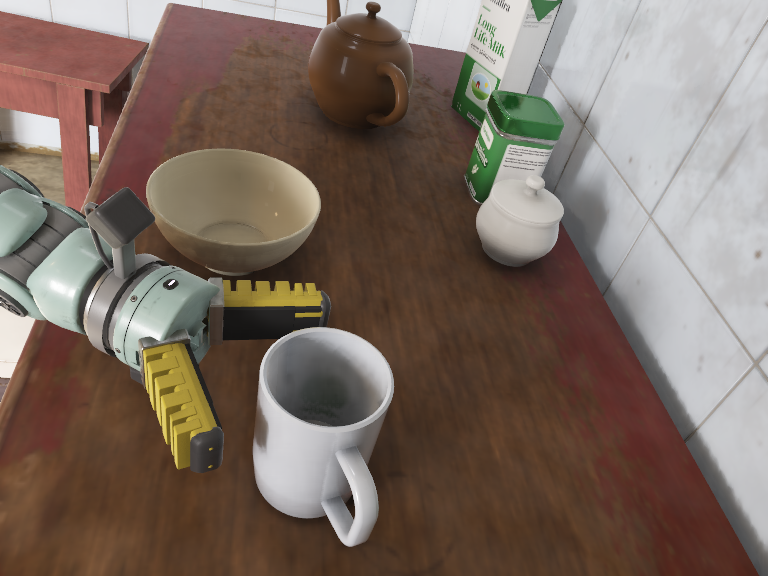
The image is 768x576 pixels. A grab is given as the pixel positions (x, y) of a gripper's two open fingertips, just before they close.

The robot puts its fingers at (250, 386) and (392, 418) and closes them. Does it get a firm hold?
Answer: Yes

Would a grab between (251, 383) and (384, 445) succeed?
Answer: Yes

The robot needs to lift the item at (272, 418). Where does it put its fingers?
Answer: [[242, 416], [391, 440]]

